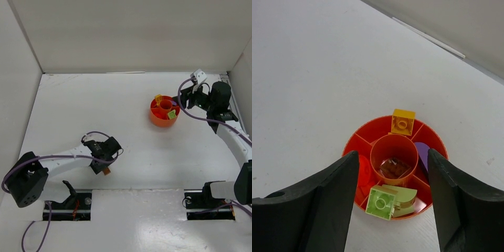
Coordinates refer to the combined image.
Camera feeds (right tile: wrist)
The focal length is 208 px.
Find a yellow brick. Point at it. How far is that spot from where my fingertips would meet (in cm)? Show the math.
Where the fingertips would meet: at (393, 154), depth ≈ 14.9 cm
Yellow brick: at (403, 121), depth ≈ 30.3 cm
Ahead = object depth − fingertip depth = 30.3 − 14.9 = 15.4 cm
Right of the fingertips ≈ 0.9 cm
Down from the fingertips ≈ -2.7 cm
Total distance = √(ahead² + right² + down²) = √(15.4² + 0.9² + (-2.7)²) = 15.7 cm
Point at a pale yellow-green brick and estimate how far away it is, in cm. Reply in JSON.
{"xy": [381, 202], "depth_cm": 24.8}
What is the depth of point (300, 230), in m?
0.06
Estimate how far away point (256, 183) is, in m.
0.36
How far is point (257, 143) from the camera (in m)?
0.40
